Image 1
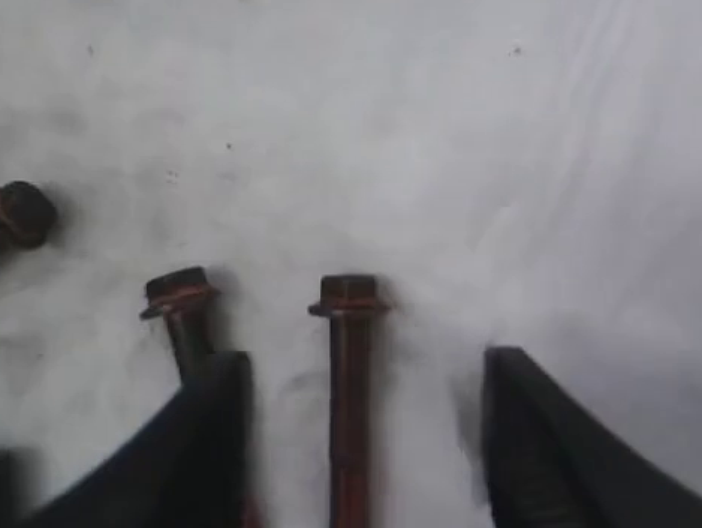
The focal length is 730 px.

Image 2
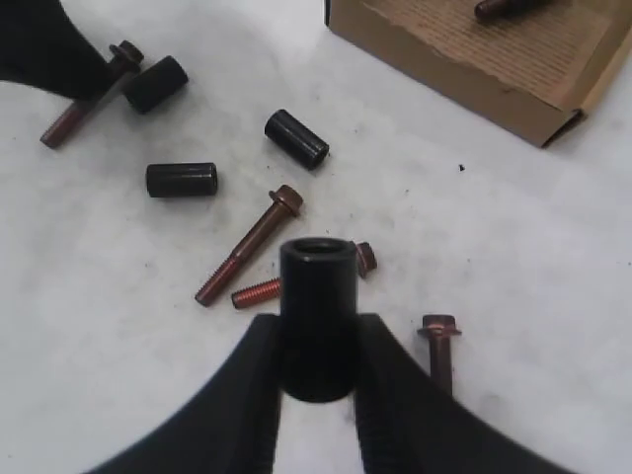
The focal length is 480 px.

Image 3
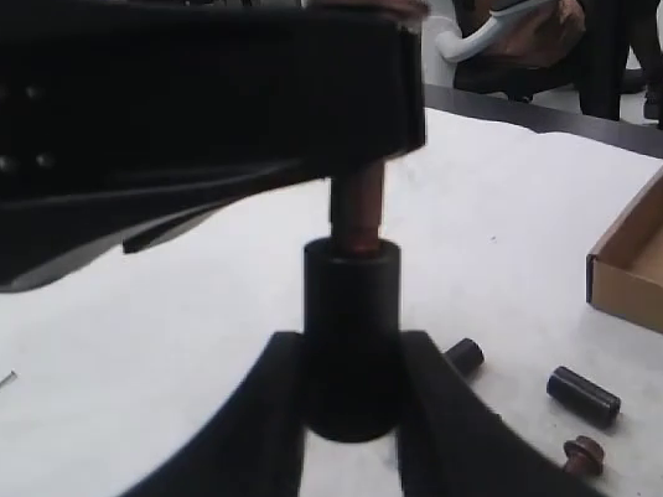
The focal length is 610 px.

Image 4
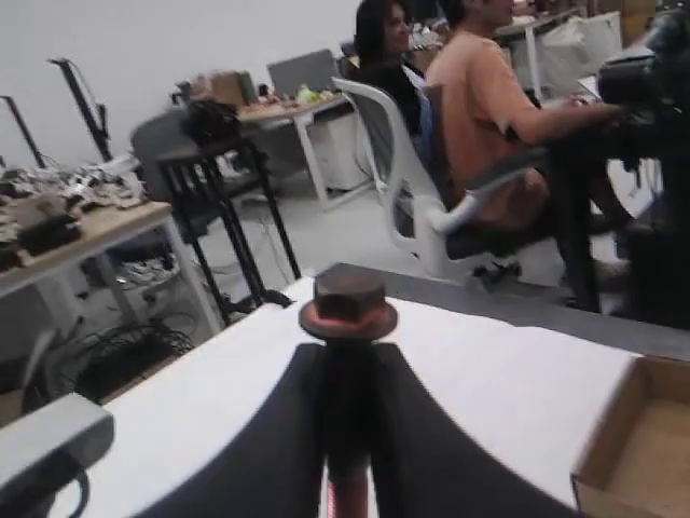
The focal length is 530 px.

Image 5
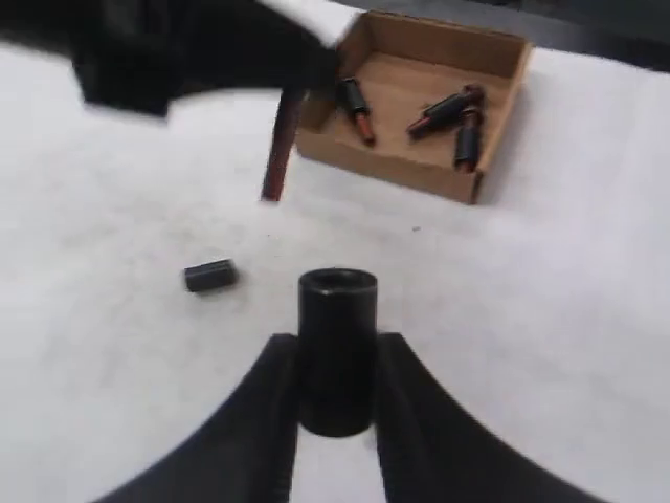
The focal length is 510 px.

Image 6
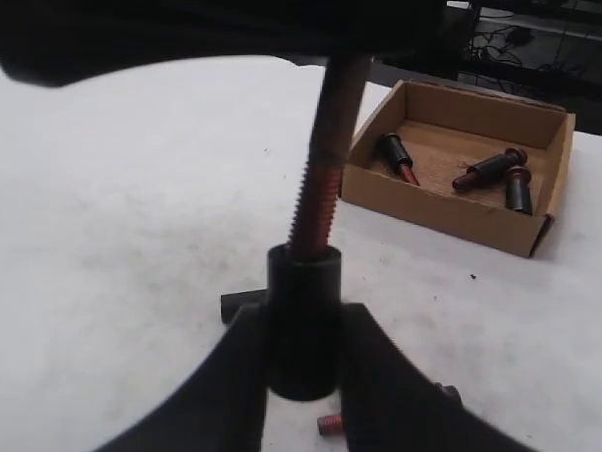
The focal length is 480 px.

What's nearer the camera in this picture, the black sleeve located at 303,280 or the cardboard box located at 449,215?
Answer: Out of the black sleeve located at 303,280 and the cardboard box located at 449,215, closest to the camera is the black sleeve.
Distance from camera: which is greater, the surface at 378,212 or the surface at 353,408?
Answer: Checking the surface at 378,212 against the surface at 353,408, the farther from the camera turns out to be the surface at 378,212.
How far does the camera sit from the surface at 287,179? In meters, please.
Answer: The surface at 287,179 sits 0.415 m from the camera.
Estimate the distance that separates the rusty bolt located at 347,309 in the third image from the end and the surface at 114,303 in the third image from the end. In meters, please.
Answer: The distance of the rusty bolt located at 347,309 in the third image from the end from the surface at 114,303 in the third image from the end is about 3.473 m.
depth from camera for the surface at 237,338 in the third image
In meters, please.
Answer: The camera depth at the surface at 237,338 in the third image is 0.432 m.
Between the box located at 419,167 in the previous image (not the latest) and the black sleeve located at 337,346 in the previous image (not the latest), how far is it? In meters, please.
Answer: The distance separating the black sleeve located at 337,346 in the previous image (not the latest) and the box located at 419,167 in the previous image (not the latest) is roughly 0.276 m.
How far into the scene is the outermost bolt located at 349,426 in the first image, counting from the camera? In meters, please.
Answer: The distance between the lens and the outermost bolt located at 349,426 in the first image is 0.193 m.
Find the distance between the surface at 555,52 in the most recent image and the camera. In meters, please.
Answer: The surface at 555,52 in the most recent image has a depth from the camera of 2.178 m.
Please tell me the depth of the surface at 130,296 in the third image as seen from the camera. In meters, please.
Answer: Along the camera's viewing axis, the surface at 130,296 in the third image is 0.495 m out.
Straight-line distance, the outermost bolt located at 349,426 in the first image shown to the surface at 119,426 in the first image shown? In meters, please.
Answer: The straight-line distance between the outermost bolt located at 349,426 in the first image shown and the surface at 119,426 in the first image shown is 0.066 m.
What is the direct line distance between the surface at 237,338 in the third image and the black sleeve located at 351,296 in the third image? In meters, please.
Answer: A string stretched from the surface at 237,338 in the third image to the black sleeve located at 351,296 in the third image would measure 0.341 m.
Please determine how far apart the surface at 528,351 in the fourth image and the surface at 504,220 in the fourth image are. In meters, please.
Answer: A straight line from the surface at 528,351 in the fourth image to the surface at 504,220 in the fourth image would be 1.091 m long.
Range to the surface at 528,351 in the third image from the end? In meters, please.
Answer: Seen from the camera, the surface at 528,351 in the third image from the end lies at a depth of 0.585 m.
